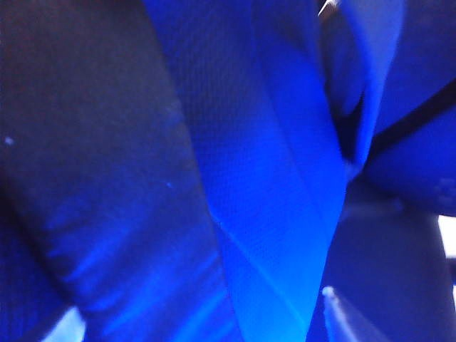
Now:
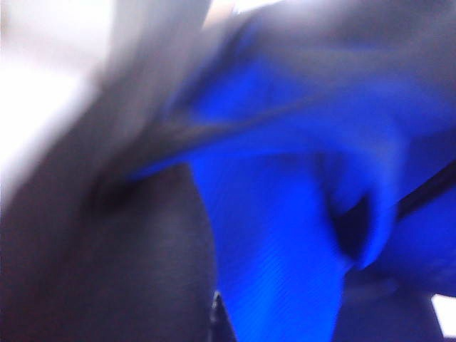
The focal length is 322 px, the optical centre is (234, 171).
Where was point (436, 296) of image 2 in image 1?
[441, 219]
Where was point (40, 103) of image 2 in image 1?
out of view
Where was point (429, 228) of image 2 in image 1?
[442, 144]
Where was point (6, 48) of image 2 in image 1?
out of view
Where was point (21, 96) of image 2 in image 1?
out of view
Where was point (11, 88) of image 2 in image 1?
out of view
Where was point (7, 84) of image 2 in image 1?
out of view
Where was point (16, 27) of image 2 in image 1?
out of view
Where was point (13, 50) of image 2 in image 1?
out of view
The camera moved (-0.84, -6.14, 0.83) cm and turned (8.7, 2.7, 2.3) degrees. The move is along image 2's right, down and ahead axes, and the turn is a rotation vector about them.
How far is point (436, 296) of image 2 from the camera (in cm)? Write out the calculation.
In image 1: (441, 219)
Lens distortion: small
Without the rotation = (441, 219) rotated by (-8.7, -2.7, -2.3) degrees = (429, 260)
Parallax in y = 260 - 296 = -36 px
Pixels from centre = 260 - 171 = 89 px
Depth = (focal length · move down - pixels from centre · move ahead) / parallax = (322 · (-6.14) - 89 · 0.83) / (-36) = (-1977.08 - 73.87) / (-36) = -2050.95 / (-36) = 57.0 cm
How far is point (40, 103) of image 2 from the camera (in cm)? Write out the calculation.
In image 1: out of view, so can't triangulate
Depth by eye ≈ 20.7 cm
